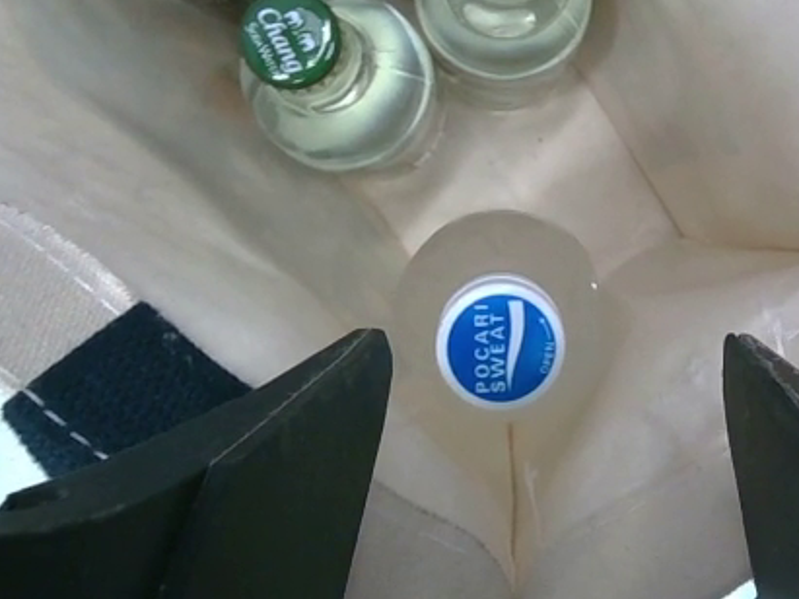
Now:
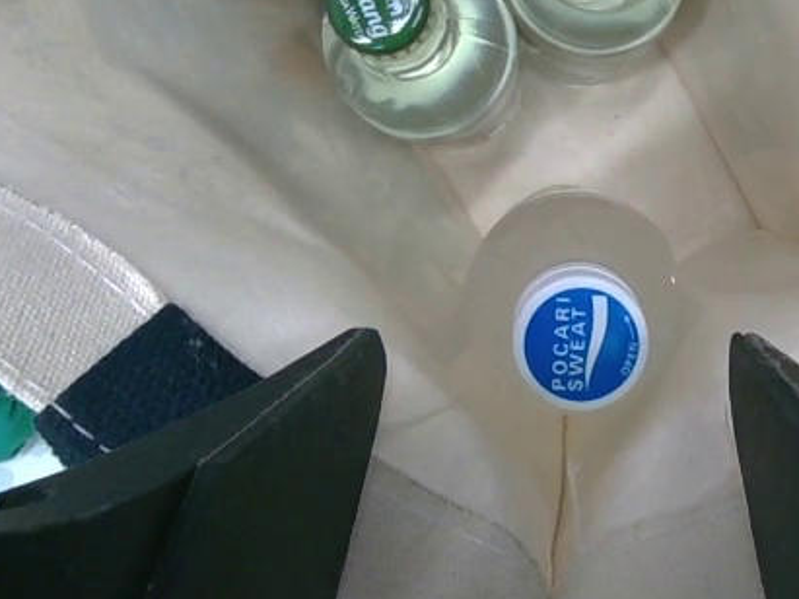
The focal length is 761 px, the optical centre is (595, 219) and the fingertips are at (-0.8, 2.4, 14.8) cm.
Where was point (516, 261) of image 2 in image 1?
[439, 277]
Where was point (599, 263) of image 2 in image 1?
[515, 272]
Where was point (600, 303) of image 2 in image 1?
[516, 307]
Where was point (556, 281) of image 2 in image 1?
[474, 290]
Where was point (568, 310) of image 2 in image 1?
[486, 316]
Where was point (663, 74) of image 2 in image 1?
[581, 97]
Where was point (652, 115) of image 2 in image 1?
[573, 136]
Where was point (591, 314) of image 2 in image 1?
[509, 318]
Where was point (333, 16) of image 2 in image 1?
[247, 54]
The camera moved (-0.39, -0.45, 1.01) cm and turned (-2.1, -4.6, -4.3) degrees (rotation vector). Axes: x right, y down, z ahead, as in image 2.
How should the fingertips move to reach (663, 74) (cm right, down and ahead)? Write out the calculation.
In image 1: (581, 97)
Lens distortion: small
With the camera's turn undone = (581, 97) rotated by (2.1, 4.6, 4.3) degrees = (653, 70)
Disparity in x = 653 - 663 = -10 px
Pixels from centre = 653 - 595 = 58 px
Depth = (focal length × move right - pixels from centre × move ahead) / disparity = (761 × (-0.39) - 58 × 1.01) / (-10) = (-296.79 - 58.58) / (-10) = -355.37 / (-10) = 35.5 cm
Right of the camera = (x - centre x) × depth / focal length = (663 - 595) × 35.5 / 761 = 3.2 cm
Down from the camera = (y - centre y) × depth / focal length = (74 - 219) × 35.5 / 761 = -6.8 cm
From the fingertips = (right, down, depth) - fingertips = (3.2, -6.8, 35.5) - (-0.8, 2.4, 14.8) = (4.0, -9.2, 20.7) cm
Between the fingers? no
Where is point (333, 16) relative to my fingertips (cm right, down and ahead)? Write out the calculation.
In image 1: (247, 54)
Lens distortion: small
With the camera's turn undone = (247, 54) rotated by (2.1, 4.6, 4.3) degrees = (329, 7)
Disparity in y = 7 - 16 = -9 px, too small to triangulate
Estimated depth ≈ 19.4 cm
Right of the camera = (x - centre x) × depth / focal length = (333 - 595) × 19.4 / 761 = -6.7 cm
Down from the camera = (y - centre y) × depth / focal length = (16 - 219) × 19.4 / 761 = -5.2 cm
From the fingertips = (right, down, depth) - fingertips = (-6.7, -5.2, 19.4) - (-0.8, 2.4, 14.8) = (-5.9, -7.6, 4.6) cm
Between the fingers? no
